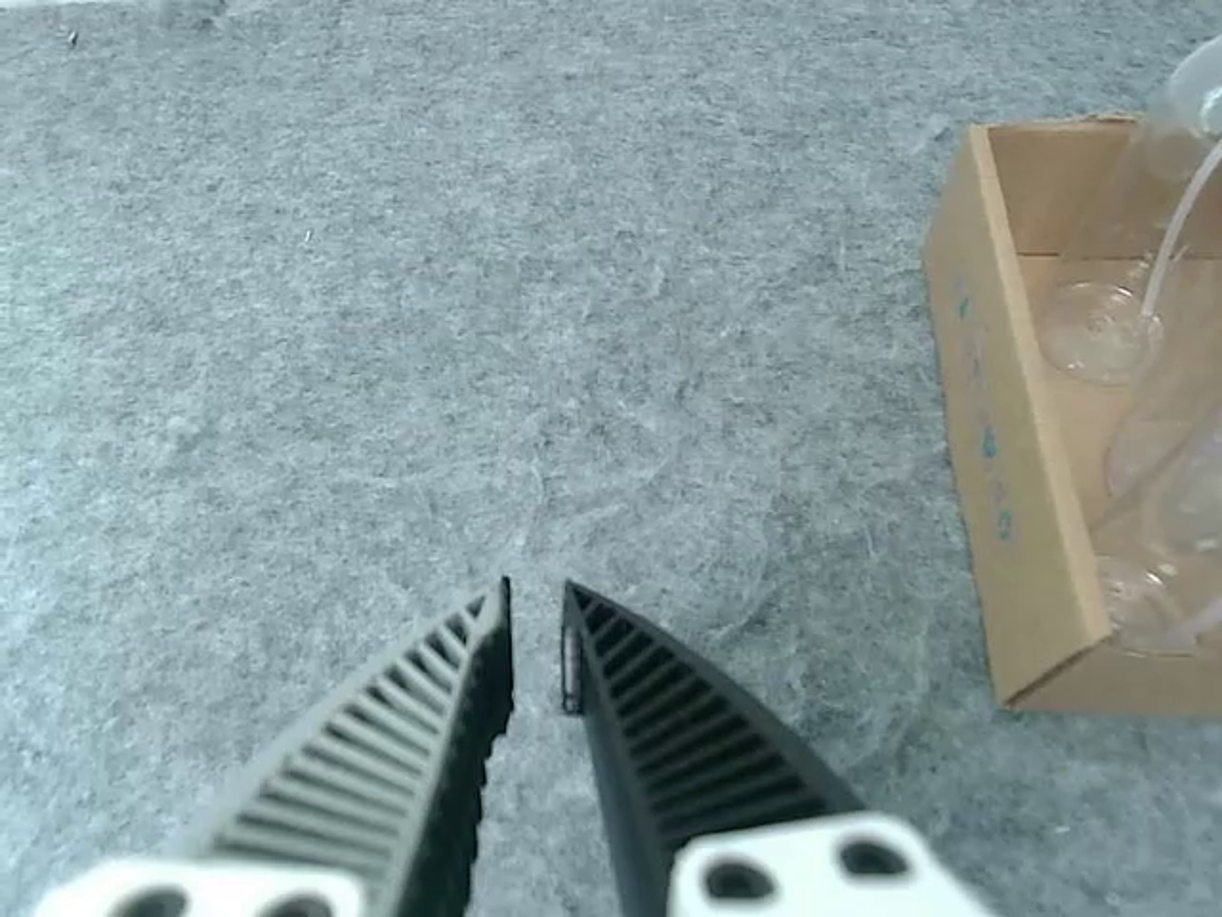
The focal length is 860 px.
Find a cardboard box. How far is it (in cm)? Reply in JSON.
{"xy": [1028, 430], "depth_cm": 18.1}
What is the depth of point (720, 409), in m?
0.238
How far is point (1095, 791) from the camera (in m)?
0.188
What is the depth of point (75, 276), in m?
0.276
